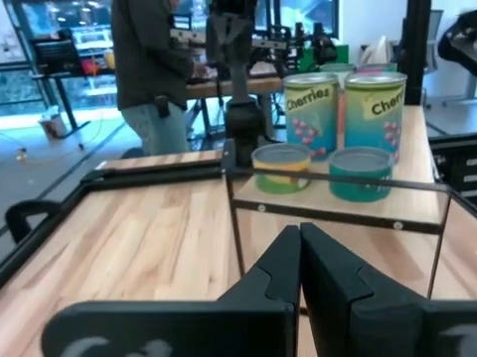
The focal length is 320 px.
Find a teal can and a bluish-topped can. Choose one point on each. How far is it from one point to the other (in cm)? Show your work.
Teal can: pixel (360, 162), depth ~ 31.2 cm
Bluish-topped can: pixel (374, 88), depth ~ 33.2 cm
Gap in the image plane ~ 8.0 cm
Depth gap = 33.2 - 31.2 = 2.0 cm
Straight-line distance = sqrt(gap in the image plane**2 + depth gap**2) = sqrt(8.0**2 + 2.0**2) = 8.2 cm
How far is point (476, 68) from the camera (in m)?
0.722
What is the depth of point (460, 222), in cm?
51.1
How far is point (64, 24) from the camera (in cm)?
357.9
